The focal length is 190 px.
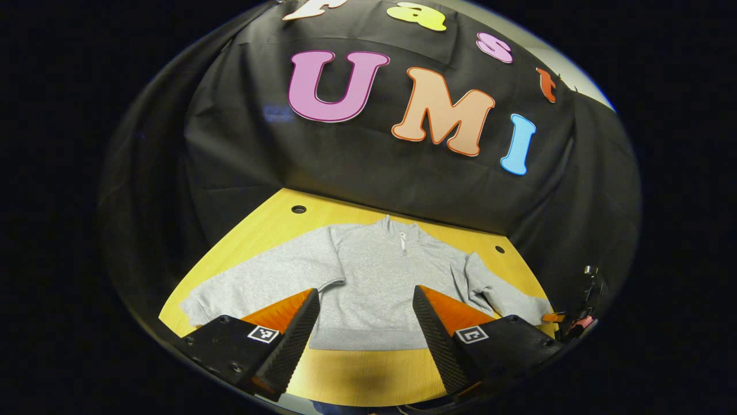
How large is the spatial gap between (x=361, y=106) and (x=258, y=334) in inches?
23.87

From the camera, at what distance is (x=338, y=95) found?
460 mm

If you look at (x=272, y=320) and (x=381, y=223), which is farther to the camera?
(x=381, y=223)

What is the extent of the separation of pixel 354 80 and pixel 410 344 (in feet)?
2.519

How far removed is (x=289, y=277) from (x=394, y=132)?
54.1 cm

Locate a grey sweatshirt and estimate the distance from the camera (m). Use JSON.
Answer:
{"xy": [374, 276], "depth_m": 0.425}

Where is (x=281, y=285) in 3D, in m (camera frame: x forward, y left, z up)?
(0.334, 0.187, -0.179)

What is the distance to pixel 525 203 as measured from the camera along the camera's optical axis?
23.31 inches

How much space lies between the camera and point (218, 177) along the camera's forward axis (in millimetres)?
528

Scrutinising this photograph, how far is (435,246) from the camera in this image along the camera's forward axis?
1.853 feet

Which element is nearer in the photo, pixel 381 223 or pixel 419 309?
pixel 419 309

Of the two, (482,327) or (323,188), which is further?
(323,188)

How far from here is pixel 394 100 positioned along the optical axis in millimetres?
462

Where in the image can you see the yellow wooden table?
[368, 369]

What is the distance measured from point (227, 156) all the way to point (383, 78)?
0.628 metres

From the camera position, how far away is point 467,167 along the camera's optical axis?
0.567 metres

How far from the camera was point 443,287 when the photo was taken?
0.422 metres

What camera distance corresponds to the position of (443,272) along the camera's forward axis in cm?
47.4

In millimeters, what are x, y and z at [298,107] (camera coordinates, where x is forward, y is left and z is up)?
(487, 232, 392)
